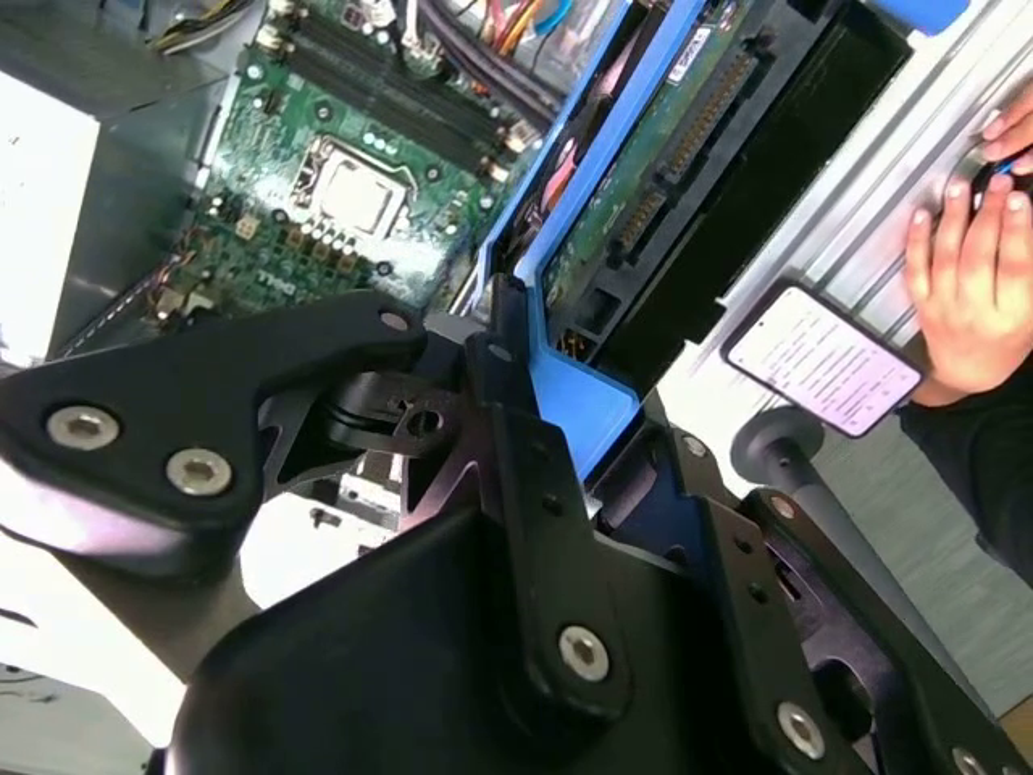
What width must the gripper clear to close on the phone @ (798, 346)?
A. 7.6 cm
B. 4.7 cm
A. 7.6 cm

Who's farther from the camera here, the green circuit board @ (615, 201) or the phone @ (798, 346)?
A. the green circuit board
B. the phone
B. the phone

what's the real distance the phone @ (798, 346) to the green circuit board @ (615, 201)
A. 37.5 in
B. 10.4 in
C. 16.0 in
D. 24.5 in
C. 16.0 in

